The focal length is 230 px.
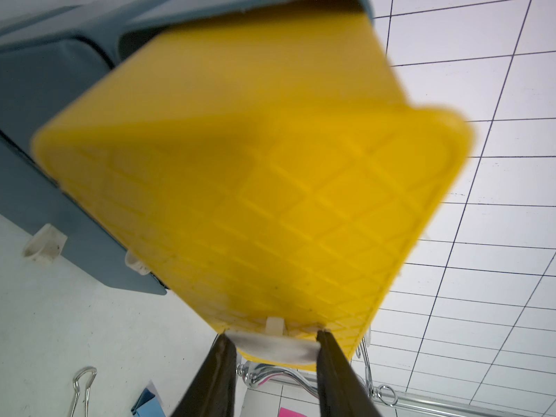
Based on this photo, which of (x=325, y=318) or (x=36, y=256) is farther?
(x=36, y=256)

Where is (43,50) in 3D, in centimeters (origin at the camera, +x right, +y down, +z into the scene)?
(-7.3, -4.6, 7.0)

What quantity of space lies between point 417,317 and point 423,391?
0.290 m

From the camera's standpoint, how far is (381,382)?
2.317 ft

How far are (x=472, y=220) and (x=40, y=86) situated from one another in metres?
0.554

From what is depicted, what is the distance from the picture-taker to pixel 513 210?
405mm

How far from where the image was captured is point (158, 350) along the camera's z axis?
312 mm

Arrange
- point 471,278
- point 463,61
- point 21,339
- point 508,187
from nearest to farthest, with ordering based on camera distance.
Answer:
point 21,339, point 463,61, point 508,187, point 471,278

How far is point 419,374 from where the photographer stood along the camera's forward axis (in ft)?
2.137

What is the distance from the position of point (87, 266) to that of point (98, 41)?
19.5cm

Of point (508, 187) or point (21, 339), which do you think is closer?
point (21, 339)

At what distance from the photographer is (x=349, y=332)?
3.59 inches

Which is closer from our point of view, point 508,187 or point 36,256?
point 36,256

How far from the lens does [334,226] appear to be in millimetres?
50

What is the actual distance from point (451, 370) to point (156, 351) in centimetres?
71.3

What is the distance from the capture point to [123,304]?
25.4cm

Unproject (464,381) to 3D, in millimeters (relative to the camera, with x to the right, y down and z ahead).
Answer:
(484, 424, 624)

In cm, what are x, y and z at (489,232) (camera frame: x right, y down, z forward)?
(37.6, 4.1, 43.1)

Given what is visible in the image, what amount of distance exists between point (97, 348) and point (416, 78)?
0.504 meters

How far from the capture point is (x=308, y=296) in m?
0.074

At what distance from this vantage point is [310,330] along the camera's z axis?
9.2 centimetres

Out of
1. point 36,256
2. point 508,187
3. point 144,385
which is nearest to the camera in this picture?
point 36,256

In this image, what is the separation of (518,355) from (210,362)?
0.782 m
